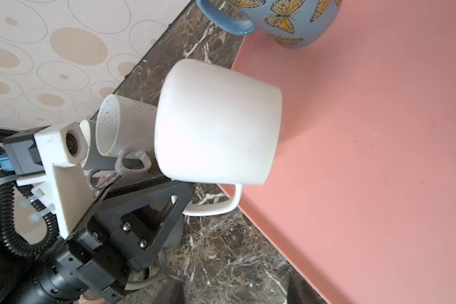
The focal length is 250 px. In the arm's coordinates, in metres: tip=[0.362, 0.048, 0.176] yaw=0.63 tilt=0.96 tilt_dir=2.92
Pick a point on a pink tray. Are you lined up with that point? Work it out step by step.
Pink tray: at (423, 202)
Spot straight below the gripper: (363, 240)
Gap right in the picture ≈ 0.044 m
Gap up in the picture ≈ 0.030 m
Picture right, in the arm's axes = (cos(yaw), sin(yaw)) = (cos(0.63), sin(0.63)) = (0.808, 0.589)
Picture up, in the arm's axes = (-sin(yaw), cos(yaw)) = (-0.589, 0.808)
Move = gap right · picture right + gap up · picture up = 0.044 · (0.808, 0.589) + 0.030 · (-0.589, 0.808) = (0.018, 0.050) m
Goal = tip + move = (0.362, 0.048) + (0.018, 0.050) = (0.380, 0.098) m
Length of the move = √(0.018² + 0.050²) = 0.053 m
Lined up (within 0.02 m)? 0.053 ≥ 0.02, so no
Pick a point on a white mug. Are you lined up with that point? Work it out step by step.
White mug: at (217, 126)
Spot straight below the gripper: (363, 240)
Gap right in the picture ≈ -0.040 m
Gap up in the picture ≈ 0.075 m
Picture right, in the arm's axes = (cos(yaw), sin(yaw)) = (cos(0.63), sin(0.63)) = (0.808, 0.589)
Picture up, in the arm's axes = (-sin(yaw), cos(yaw)) = (-0.589, 0.808)
Move = gap right · picture right + gap up · picture up = -0.040 · (0.808, 0.589) + 0.075 · (-0.589, 0.808) = (-0.076, 0.037) m
Goal = tip + move = (0.362, 0.048) + (-0.076, 0.037) = (0.286, 0.085) m
Length of the move = √((-0.076)² + 0.037²) = 0.085 m
Lined up (within 0.02 m)? 0.085 ≥ 0.02, so no
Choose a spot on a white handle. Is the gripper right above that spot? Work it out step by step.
White handle: at (140, 154)
Spot straight below the gripper: (363, 240)
Gap right in the picture ≈ -0.296 m
Gap up in the picture ≈ 0.100 m
Picture right, in the arm's axes = (cos(yaw), sin(yaw)) = (cos(0.63), sin(0.63)) = (0.808, 0.589)
Picture up, in the arm's axes = (-sin(yaw), cos(yaw)) = (-0.589, 0.808)
Move = gap right · picture right + gap up · picture up = -0.296 · (0.808, 0.589) + 0.100 · (-0.589, 0.808) = (-0.298, -0.094) m
Goal = tip + move = (0.362, 0.048) + (-0.298, -0.094) = (0.064, -0.046) m
Length of the move = √((-0.298)² + (-0.094)²) = 0.312 m
Lined up (within 0.02 m)? 0.312 ≥ 0.02, so no
